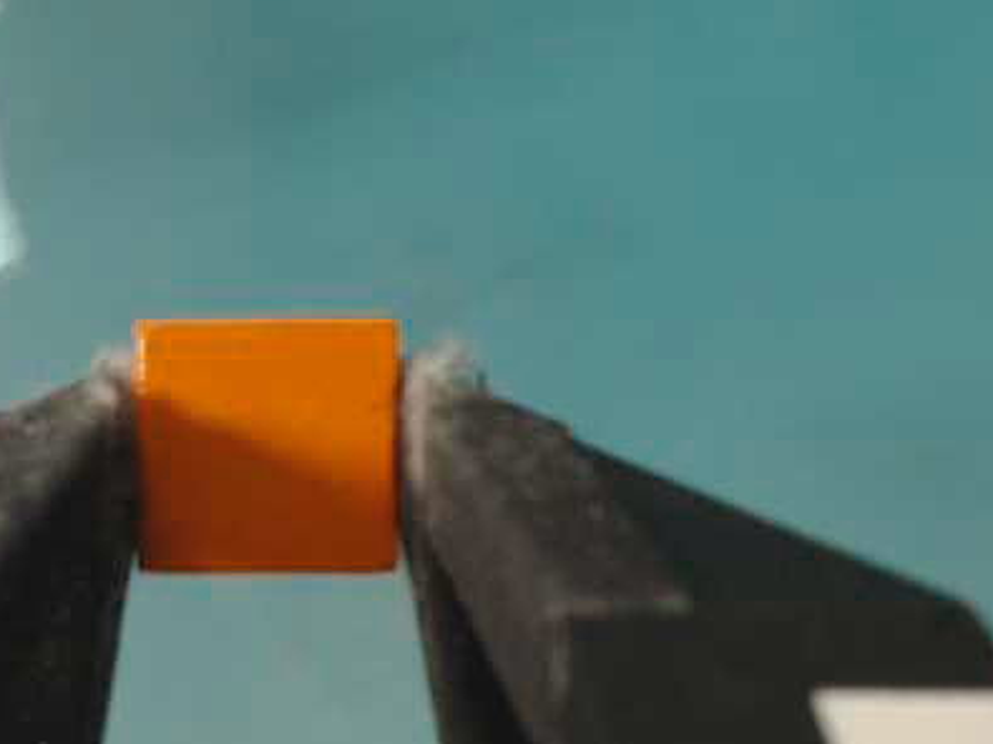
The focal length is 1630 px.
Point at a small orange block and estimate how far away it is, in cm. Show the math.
Location: (267, 418)
Edge pixels: (139, 446), (395, 446)
Apparent size = 395 - 139 = 256 px
Actual size ≈ 2.2 cm
Depth = focal length × actual size / apparent size = 1630 × 2.2 / 256 = 14.0 cm
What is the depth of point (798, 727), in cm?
7.9
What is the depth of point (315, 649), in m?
0.298
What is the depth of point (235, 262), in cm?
30.5
